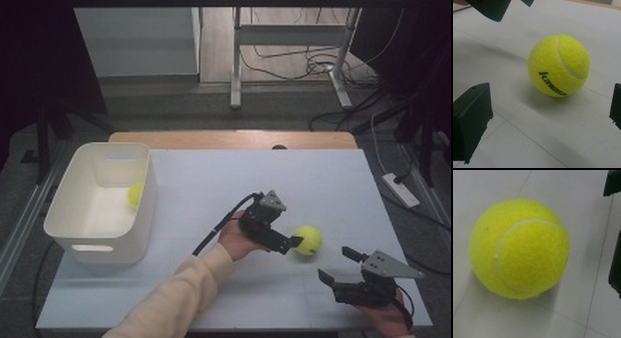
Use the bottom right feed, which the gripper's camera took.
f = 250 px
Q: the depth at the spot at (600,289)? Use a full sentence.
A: The distance from the camera to the spot at (600,289) is 21.6 centimetres.
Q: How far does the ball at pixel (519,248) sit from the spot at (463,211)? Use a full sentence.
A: Measured in 3D, the distance from the spot at (463,211) to the ball at pixel (519,248) is 10.1 centimetres.
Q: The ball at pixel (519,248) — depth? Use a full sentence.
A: The distance between the lens and the ball at pixel (519,248) is 13.7 centimetres.
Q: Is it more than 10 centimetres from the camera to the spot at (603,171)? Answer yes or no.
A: Yes
